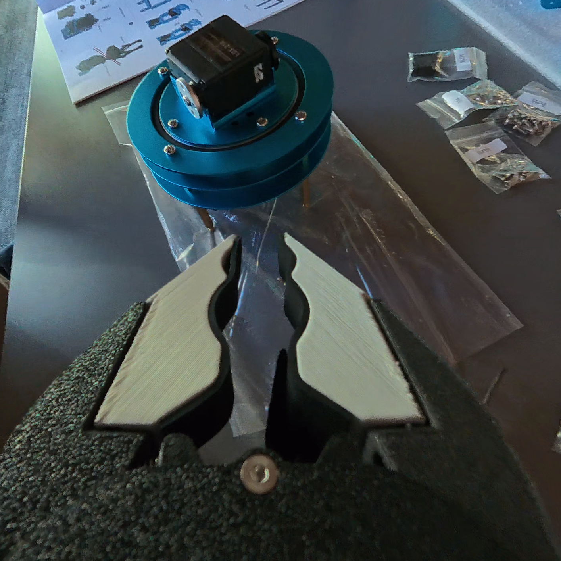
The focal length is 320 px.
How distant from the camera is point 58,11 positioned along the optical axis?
37.9cm

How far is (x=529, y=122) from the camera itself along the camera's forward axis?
240 mm

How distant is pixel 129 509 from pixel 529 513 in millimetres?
62

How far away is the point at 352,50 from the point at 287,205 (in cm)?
18.4

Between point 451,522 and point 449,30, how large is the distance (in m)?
0.38

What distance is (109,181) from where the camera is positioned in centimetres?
26.2

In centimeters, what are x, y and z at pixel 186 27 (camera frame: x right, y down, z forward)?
(-10.7, -28.3, 34.1)

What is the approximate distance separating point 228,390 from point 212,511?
0.03m

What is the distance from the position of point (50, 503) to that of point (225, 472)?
2.8 centimetres

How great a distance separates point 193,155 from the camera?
0.529 ft

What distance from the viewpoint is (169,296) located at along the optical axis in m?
0.10

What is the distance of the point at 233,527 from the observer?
0.05m

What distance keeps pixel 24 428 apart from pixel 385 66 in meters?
0.34

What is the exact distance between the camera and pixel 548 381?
0.17m

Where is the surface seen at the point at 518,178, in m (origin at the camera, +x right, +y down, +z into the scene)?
(0.159, -0.070, 0.223)

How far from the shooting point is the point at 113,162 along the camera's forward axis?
27.1 cm

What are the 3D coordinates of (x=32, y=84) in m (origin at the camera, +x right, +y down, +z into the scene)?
(-0.278, -0.220, 0.334)

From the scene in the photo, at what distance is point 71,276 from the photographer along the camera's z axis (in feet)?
0.75
